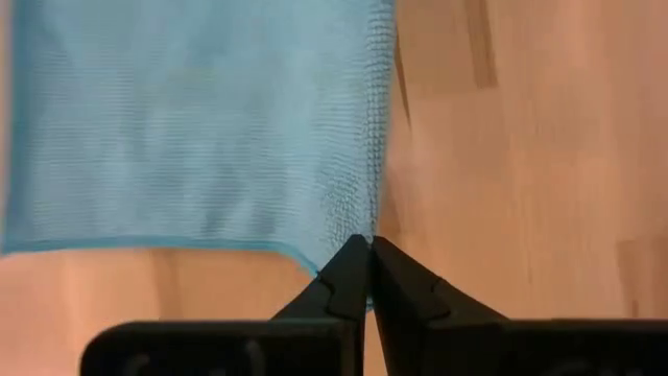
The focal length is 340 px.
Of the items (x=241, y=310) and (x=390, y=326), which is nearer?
(x=390, y=326)

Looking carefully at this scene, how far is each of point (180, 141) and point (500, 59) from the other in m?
0.160

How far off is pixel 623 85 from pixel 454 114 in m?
0.083

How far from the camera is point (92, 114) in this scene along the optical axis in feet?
0.527

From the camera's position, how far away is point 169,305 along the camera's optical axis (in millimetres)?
168

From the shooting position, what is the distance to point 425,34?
16.4 cm

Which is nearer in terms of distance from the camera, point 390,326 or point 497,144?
point 390,326

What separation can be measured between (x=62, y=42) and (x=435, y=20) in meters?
0.179

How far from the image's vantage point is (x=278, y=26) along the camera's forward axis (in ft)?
0.510

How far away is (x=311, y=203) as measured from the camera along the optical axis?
0.504ft

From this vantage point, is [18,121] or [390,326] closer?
[390,326]

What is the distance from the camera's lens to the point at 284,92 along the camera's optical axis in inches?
6.20

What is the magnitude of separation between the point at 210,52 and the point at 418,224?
0.129 meters

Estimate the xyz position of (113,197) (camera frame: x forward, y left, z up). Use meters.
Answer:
(0.163, 0.109, -0.003)

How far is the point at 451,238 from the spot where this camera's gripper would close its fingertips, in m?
0.073

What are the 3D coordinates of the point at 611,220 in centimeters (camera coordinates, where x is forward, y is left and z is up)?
(16.5, -13.5, -1.5)

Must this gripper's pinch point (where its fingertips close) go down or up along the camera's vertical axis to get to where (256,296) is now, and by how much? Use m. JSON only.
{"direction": "down", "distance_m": 0.033}

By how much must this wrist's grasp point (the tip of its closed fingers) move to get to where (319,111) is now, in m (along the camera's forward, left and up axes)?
(0.043, 0.018, 0.055)

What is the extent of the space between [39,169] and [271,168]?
0.370 ft

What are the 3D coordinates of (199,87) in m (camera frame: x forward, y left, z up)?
(0.161, 0.065, 0.050)

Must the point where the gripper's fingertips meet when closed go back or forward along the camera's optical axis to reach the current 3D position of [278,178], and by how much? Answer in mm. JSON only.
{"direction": "forward", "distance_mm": 51}

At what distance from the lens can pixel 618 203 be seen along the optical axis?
0.539 ft

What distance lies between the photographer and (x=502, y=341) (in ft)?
0.116

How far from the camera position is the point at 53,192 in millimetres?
162

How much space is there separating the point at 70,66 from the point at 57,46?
0.034ft
